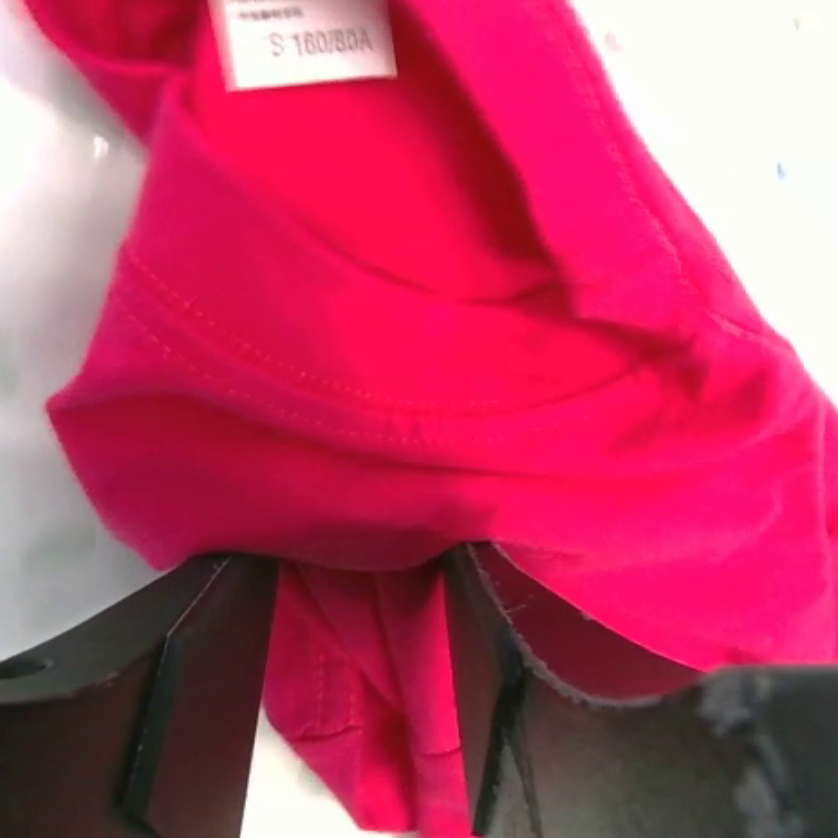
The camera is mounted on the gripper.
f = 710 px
how far the red cloth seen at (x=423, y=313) from gripper fingers
=> 4.9 cm.
Suppose you drive the end effector forward by 7 cm. Would you still come up short of the white label? Return a boolean.
=> False
How far is the white label displaced sideways from the gripper fingers?
=> 0.9 cm to the left.
